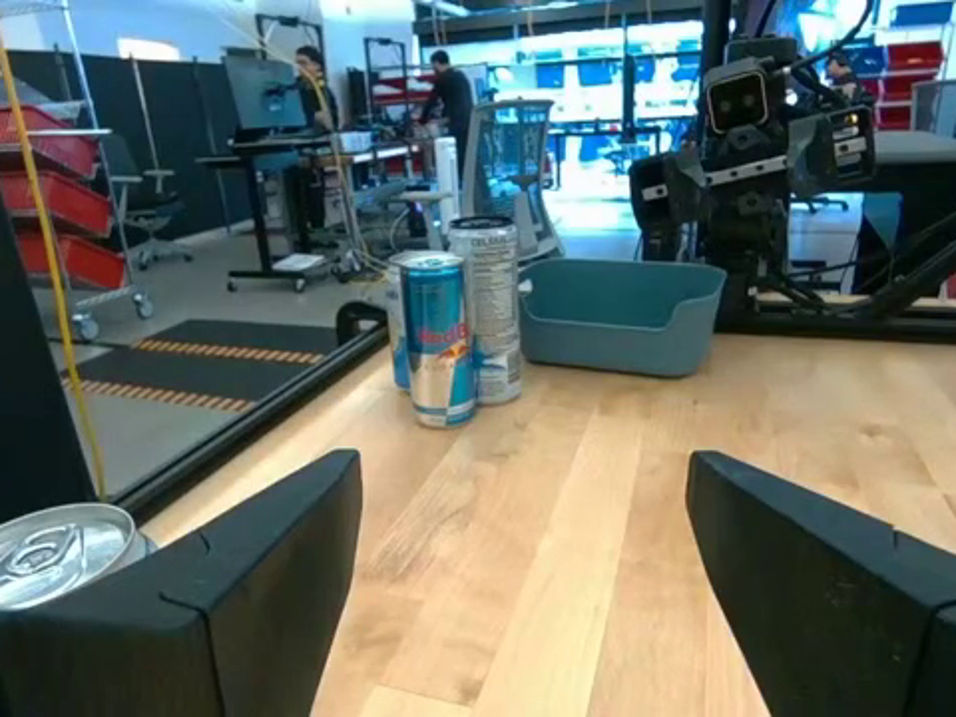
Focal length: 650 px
Which one are the fingertips closer to: the blue-marked silver soda can near column 68, row 544 or the blue can near column 431, row 269?
[A] the blue-marked silver soda can [B] the blue can
A
